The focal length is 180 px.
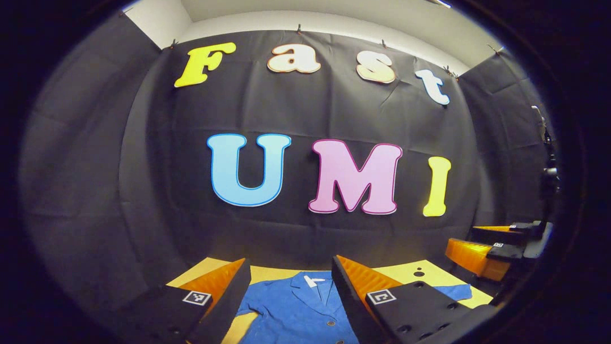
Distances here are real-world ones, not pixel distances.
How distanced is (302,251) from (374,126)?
652 millimetres

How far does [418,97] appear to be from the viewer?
695 millimetres

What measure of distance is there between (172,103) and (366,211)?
42.26 inches

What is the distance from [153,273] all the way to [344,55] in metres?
1.494

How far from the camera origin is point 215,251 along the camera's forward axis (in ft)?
2.171

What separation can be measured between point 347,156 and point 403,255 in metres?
0.584

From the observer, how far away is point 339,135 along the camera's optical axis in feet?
2.246

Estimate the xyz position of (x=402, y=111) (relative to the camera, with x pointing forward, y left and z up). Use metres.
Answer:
(0.689, -0.437, 0.312)

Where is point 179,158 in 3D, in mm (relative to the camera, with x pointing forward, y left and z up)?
(669, 562, 76)

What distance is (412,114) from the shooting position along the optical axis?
68.7 cm

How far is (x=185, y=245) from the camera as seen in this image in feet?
2.155

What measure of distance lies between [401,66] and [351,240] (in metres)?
1.010

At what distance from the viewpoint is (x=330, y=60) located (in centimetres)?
69.9

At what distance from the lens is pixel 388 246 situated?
0.667 m

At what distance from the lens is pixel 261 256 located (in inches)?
26.41

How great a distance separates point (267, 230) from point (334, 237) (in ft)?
0.896

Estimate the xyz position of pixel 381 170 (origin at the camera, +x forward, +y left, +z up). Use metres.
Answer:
(0.676, -0.304, 0.008)

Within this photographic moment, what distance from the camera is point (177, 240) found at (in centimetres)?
65.5
